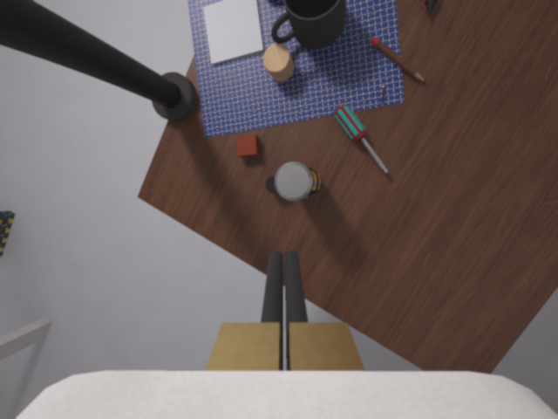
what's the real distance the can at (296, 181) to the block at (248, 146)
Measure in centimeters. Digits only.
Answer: 17.0
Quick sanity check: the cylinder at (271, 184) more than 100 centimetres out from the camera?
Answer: Nope
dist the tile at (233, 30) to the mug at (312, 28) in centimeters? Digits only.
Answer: 17.1
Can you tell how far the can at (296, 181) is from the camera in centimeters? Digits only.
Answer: 36.2
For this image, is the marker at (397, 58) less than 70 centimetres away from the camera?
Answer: Yep
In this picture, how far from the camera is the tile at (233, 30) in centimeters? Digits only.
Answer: 49.4
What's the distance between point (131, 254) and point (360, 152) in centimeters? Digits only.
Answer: 159.8
